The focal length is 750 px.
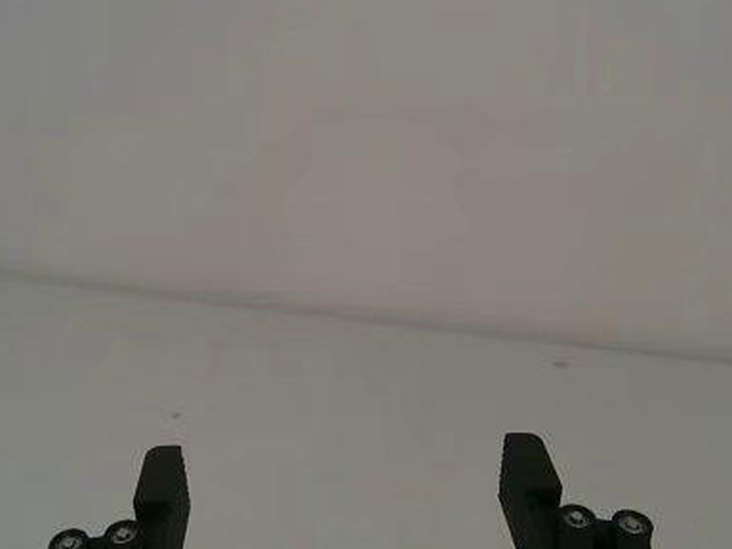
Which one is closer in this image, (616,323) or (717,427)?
(717,427)

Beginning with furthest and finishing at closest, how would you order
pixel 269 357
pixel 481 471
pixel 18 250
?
pixel 18 250 > pixel 269 357 > pixel 481 471

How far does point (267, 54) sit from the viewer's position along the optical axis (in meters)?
0.52

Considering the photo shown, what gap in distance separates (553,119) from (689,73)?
0.09 metres

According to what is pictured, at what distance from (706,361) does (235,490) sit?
0.39 meters

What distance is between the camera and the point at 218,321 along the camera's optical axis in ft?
1.80

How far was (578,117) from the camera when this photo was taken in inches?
20.76

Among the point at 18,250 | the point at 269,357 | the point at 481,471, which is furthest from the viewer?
the point at 18,250

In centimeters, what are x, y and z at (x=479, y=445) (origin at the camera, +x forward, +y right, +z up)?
(45.3, 6.8, -10.3)

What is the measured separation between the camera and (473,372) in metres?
0.52

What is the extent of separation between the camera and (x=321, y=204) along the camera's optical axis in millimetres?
574

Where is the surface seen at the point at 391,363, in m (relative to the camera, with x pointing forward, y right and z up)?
(0.522, 0.017, -0.062)

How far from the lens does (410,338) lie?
0.55 meters

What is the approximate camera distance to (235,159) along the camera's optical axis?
0.56m

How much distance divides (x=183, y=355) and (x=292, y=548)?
18.3 centimetres

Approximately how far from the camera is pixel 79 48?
532 mm

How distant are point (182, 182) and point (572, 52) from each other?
295mm

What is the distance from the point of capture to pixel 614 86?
1.693ft

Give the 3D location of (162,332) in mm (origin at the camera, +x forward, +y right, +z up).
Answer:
(530, -146, -42)

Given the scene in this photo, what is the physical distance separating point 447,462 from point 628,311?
23.0 cm

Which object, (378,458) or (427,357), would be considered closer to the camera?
(378,458)

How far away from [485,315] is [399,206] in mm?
110

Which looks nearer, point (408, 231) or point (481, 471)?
point (481, 471)
